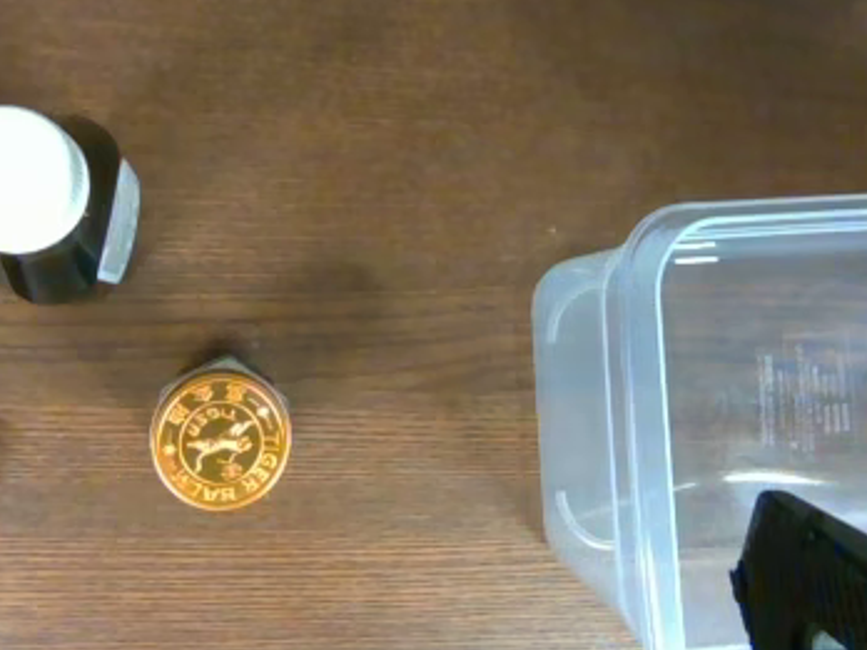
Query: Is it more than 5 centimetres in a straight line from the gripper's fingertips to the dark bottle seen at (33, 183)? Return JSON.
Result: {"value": true}
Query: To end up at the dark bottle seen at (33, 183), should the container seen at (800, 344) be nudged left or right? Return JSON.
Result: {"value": "left"}
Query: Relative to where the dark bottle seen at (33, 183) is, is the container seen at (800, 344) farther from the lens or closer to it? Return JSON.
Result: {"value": "farther"}
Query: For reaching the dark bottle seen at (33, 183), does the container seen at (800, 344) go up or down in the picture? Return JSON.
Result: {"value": "up"}
